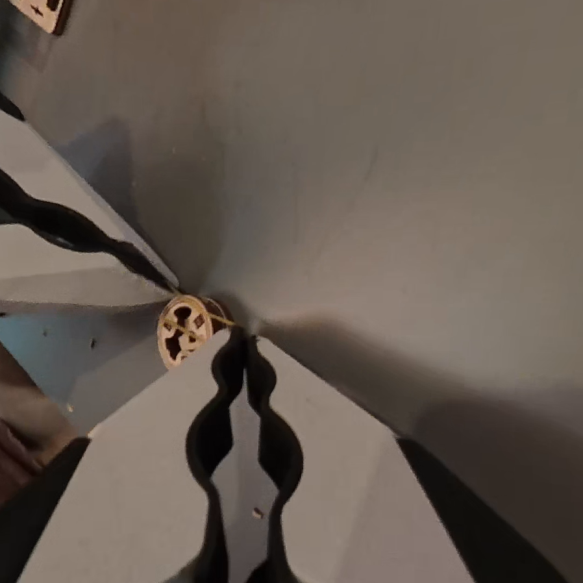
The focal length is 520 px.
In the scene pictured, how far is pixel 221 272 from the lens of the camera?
6.56 inches

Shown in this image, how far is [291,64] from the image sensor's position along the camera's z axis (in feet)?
0.511

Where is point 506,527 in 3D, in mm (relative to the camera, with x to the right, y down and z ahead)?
(32, 36, 75)

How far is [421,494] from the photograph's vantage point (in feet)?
0.264

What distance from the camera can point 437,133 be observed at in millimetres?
129

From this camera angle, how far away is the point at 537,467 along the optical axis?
0.355 feet

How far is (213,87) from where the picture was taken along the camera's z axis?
0.173 metres

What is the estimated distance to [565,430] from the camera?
106mm

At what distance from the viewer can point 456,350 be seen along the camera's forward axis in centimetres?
12.1

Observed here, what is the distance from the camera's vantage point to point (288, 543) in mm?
70

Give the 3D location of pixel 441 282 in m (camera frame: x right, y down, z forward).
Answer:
(0.033, 0.000, 0.125)
